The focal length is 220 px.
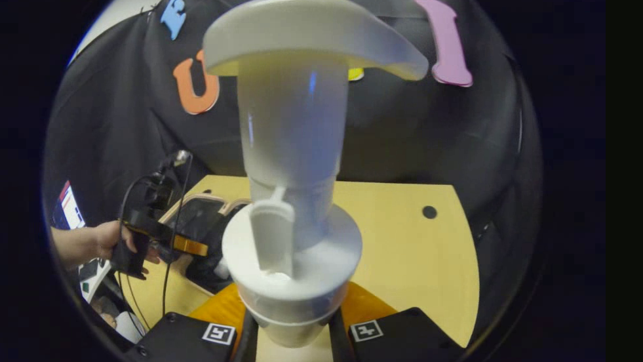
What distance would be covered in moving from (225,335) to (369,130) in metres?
0.710

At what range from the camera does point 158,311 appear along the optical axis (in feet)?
1.079

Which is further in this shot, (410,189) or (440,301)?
(410,189)

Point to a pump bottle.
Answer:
(291,201)

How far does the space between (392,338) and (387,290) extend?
1.317ft

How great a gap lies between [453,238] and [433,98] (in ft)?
1.518

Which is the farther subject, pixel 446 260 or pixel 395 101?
pixel 395 101

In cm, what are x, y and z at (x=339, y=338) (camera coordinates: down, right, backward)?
(7.4, 1.2, -6.8)

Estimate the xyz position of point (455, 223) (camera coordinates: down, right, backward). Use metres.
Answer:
(0.129, 0.398, -0.526)

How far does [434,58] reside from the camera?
474mm

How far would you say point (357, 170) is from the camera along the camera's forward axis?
806mm

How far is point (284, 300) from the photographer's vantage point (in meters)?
0.058

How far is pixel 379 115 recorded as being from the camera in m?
0.647

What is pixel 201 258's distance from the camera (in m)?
0.457

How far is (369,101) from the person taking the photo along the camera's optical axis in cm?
62.7

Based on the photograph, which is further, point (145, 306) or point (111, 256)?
point (145, 306)

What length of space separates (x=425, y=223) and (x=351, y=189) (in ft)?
0.947

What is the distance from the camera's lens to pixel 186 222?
0.609 meters
